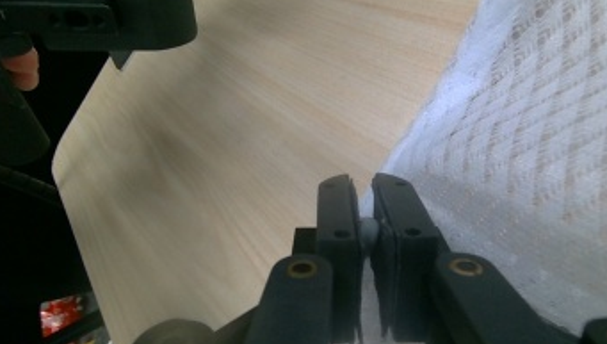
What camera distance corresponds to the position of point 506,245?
9.2 centimetres

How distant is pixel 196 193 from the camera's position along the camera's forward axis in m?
0.184

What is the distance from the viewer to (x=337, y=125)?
0.141 metres

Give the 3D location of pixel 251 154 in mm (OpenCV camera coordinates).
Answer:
(-22, -7, 167)

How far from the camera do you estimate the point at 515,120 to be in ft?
0.329

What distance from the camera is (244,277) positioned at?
14.7cm

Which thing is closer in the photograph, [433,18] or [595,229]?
[595,229]

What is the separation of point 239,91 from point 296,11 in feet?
0.149

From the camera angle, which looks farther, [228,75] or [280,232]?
[228,75]

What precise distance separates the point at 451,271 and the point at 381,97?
81mm

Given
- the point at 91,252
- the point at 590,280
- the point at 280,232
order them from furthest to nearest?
the point at 91,252, the point at 280,232, the point at 590,280

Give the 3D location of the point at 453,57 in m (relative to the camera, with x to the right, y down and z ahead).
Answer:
(0.047, -0.036, 0.119)

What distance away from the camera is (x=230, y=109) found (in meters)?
0.188

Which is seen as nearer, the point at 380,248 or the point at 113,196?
the point at 380,248

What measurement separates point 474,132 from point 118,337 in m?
0.184

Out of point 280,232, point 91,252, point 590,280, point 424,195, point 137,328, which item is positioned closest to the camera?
point 590,280

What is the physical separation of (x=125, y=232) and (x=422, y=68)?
175 millimetres

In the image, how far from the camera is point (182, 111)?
217mm

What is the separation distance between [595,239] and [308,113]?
0.336 ft

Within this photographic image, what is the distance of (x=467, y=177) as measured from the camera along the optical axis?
0.342ft

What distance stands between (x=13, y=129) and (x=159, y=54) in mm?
109

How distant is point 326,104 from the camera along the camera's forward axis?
0.148 m

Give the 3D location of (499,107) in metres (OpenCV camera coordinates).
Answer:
(0.054, -0.018, 0.104)
